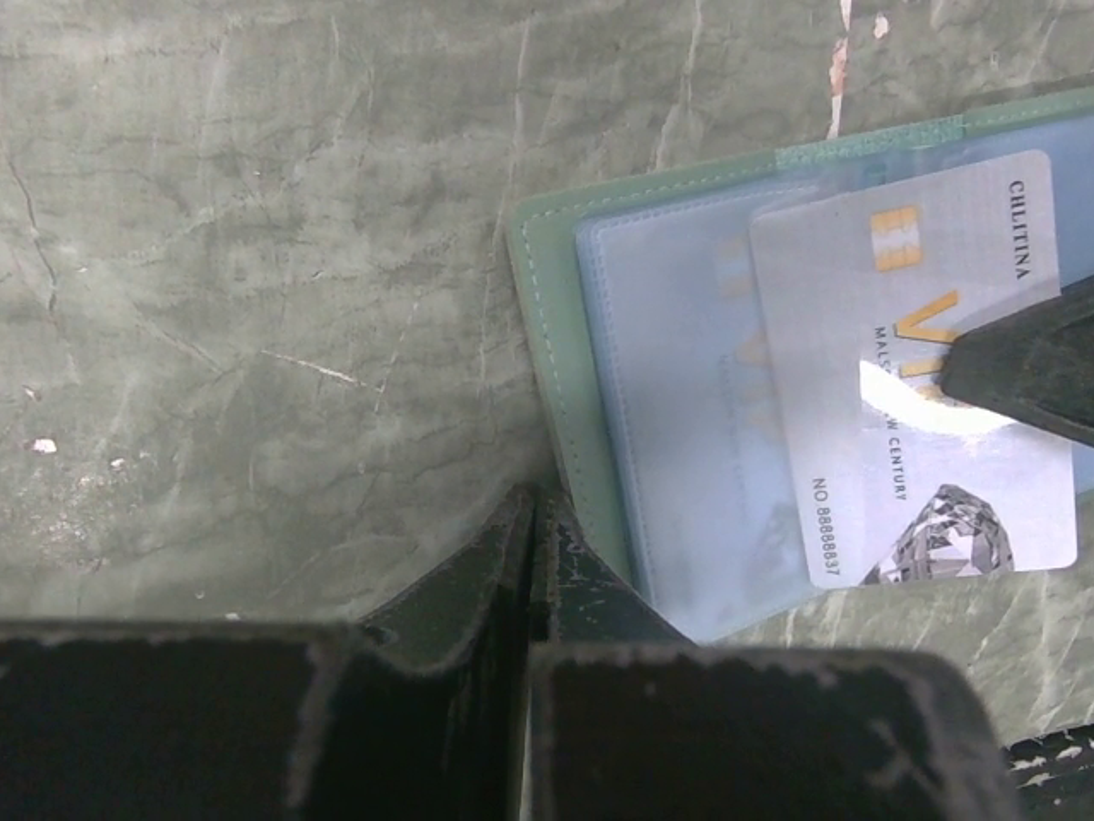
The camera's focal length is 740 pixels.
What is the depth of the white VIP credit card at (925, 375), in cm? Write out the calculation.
Physical size ≈ 8.5 cm
Edge pixels: (896, 183), (957, 576)
Apparent size = √((957 - 896)² + (576 - 183)²) = 398 px
Depth = focal length × physical size / apparent size = 740 × 8.5 / 398 = 15.8 cm
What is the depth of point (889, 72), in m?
0.15
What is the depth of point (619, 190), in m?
0.14
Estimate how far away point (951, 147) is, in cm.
15.9
